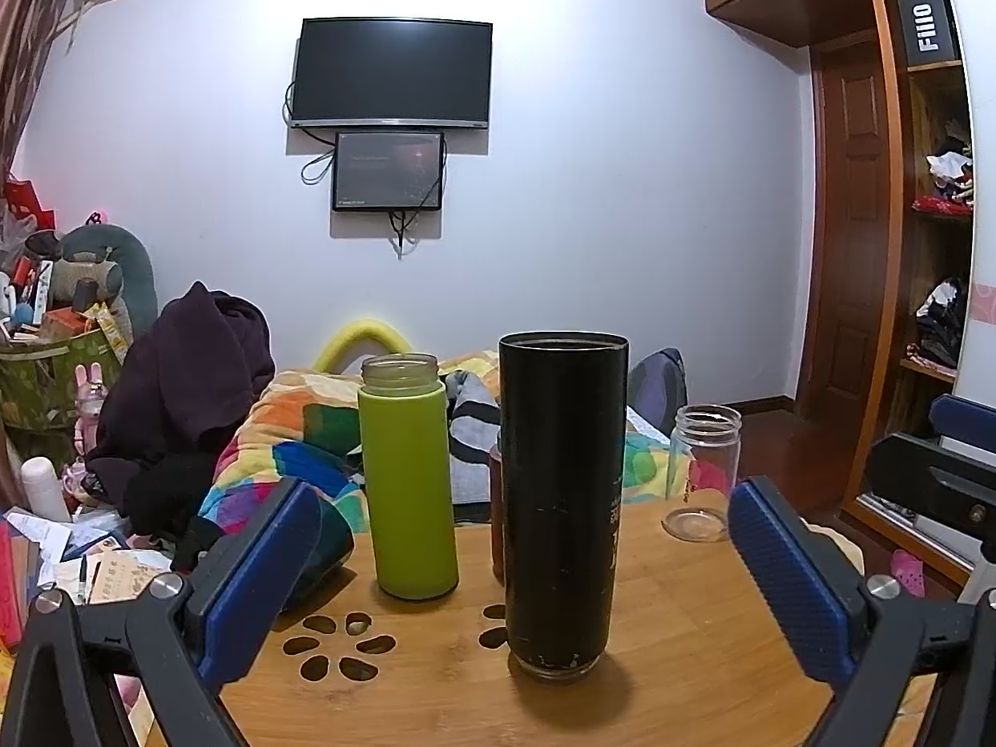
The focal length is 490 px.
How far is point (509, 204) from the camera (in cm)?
186.4
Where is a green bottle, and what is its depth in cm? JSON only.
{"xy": [408, 477], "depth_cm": 31.7}
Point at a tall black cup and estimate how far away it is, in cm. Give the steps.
Pixel: (564, 505)
Edges: (503, 505), (620, 505)
Size in pixels = 620 - 503 = 117 px
Actual size ≈ 5.8 cm
Distance = focal length * actual size / size in pixels = 490 * 5.8 / 117 = 24.3 cm
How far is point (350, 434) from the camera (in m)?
0.849
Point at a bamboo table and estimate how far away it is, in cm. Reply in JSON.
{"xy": [446, 745], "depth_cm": 19.4}
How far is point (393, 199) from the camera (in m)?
1.672
